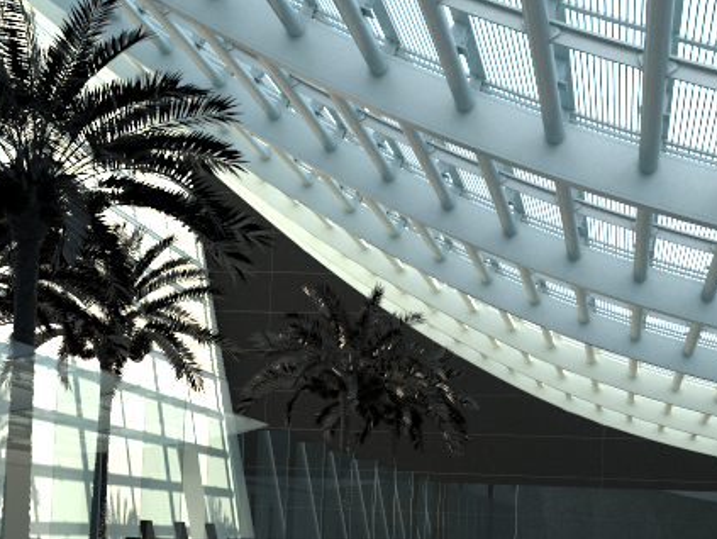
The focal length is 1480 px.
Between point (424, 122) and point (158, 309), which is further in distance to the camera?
point (158, 309)

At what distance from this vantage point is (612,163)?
48.1 ft

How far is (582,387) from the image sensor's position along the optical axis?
38.4 m

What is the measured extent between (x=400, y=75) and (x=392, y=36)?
384 millimetres

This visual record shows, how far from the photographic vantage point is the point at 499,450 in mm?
45049

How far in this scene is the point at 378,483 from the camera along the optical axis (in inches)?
1261

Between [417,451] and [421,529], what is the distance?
673 centimetres

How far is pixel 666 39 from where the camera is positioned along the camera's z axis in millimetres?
10873

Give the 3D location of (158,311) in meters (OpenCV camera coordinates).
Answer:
(-4.02, 0.87, 30.00)

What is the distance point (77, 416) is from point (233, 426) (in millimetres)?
5818

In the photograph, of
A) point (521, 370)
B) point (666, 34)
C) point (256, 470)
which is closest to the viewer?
point (666, 34)

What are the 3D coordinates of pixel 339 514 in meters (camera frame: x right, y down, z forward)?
(-0.36, 4.63, 27.66)

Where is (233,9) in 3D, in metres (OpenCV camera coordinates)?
(-1.27, -2.60, 15.63)

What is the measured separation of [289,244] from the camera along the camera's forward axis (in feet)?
156

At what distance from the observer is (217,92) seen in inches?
867

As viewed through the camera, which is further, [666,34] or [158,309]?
[158,309]

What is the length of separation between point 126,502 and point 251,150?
13.3 meters

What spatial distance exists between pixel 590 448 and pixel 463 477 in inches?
157

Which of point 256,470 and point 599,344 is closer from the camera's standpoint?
point 256,470

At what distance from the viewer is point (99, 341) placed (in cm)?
2784

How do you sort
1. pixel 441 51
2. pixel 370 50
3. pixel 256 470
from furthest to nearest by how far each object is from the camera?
1. pixel 256 470
2. pixel 370 50
3. pixel 441 51

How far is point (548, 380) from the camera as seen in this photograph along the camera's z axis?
38603 millimetres

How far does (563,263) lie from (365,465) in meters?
10.8
